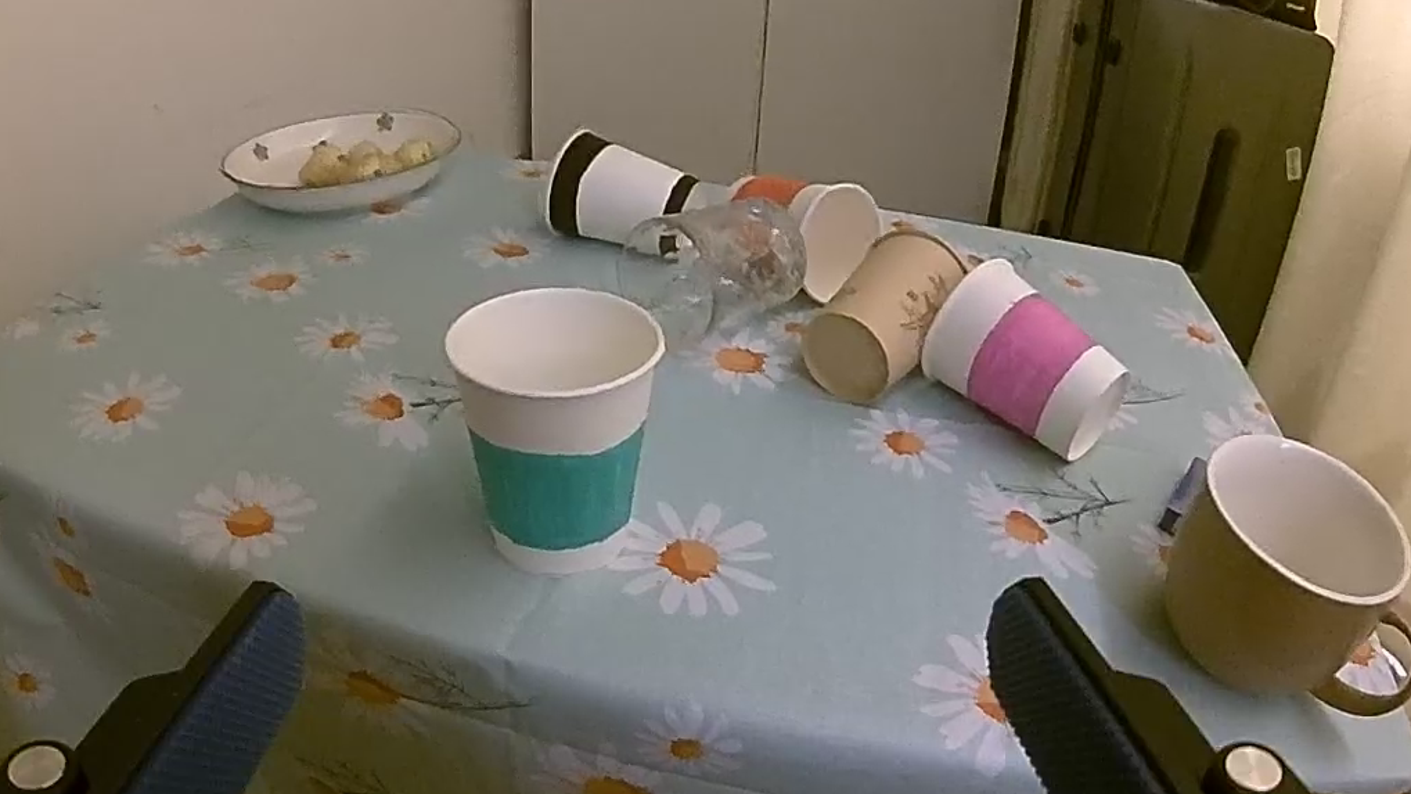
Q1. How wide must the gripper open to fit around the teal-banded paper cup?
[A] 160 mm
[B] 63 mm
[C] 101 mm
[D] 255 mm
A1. B

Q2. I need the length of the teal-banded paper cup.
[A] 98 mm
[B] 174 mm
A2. A

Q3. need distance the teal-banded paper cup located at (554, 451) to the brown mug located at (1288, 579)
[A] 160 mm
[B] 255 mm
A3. B

